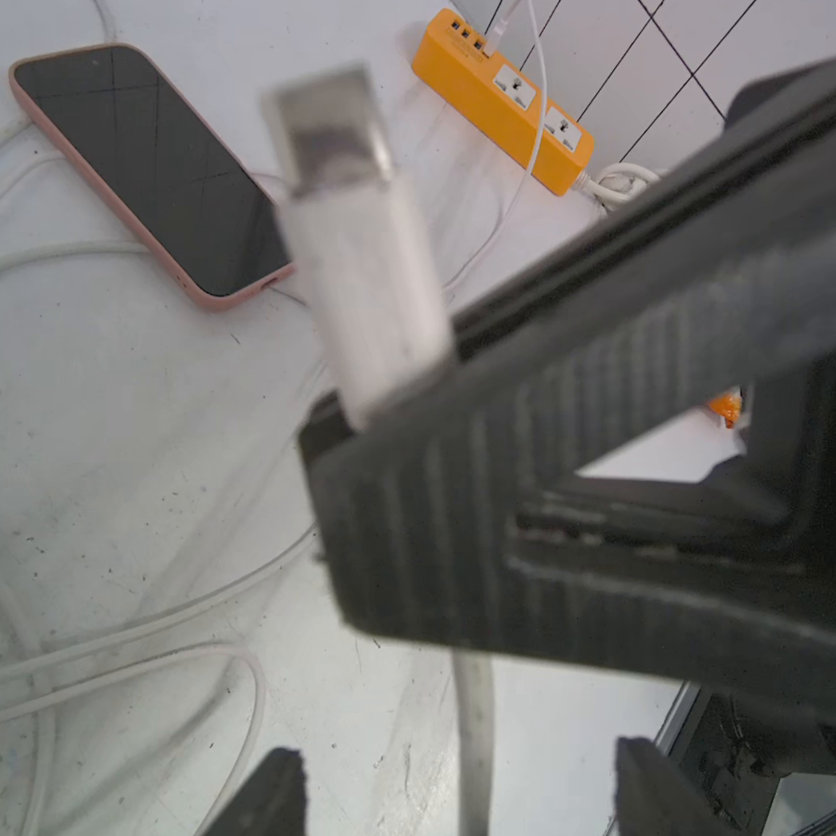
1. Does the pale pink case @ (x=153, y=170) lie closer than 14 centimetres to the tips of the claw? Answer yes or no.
No
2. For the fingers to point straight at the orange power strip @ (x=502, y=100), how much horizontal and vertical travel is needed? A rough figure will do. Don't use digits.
Right: five centimetres; up: thirteen centimetres
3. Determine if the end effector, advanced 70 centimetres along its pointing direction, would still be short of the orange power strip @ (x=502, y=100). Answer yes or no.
No
